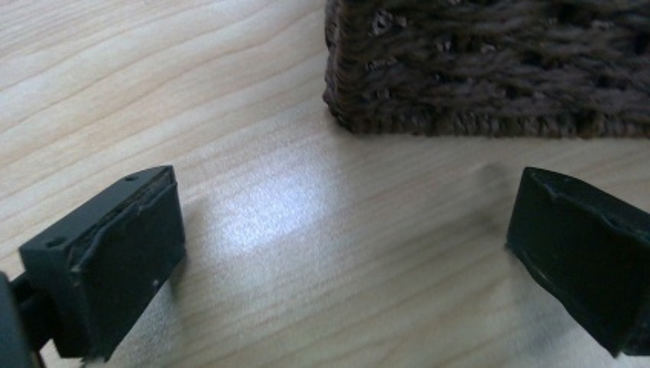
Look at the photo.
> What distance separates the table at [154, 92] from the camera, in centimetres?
11.3 cm
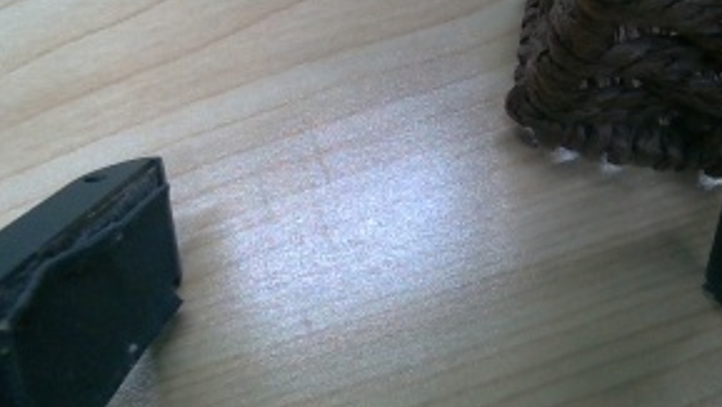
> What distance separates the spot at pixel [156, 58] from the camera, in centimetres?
11.5 cm
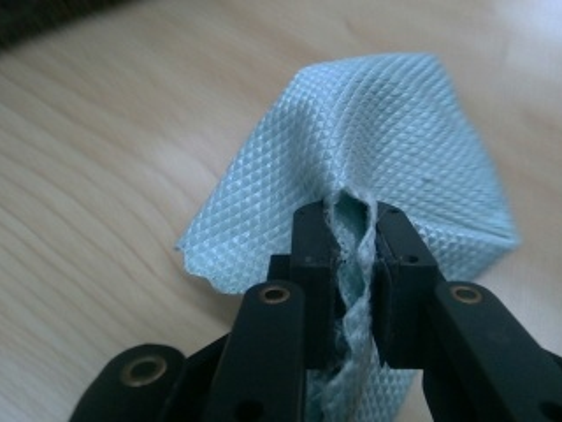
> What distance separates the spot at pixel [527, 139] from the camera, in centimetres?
15.4 cm
